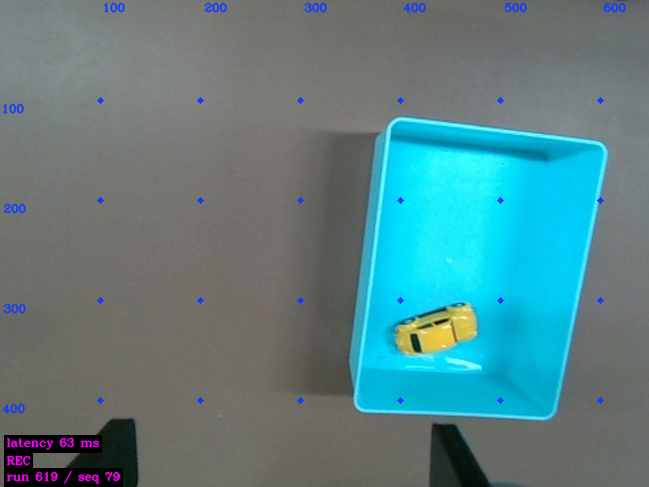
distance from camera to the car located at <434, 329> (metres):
0.62
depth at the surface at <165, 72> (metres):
0.57
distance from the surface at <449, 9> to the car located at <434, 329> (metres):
0.38
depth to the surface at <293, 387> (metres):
0.65
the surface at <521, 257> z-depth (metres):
0.65
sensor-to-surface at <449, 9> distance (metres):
0.59
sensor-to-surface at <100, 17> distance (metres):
0.55
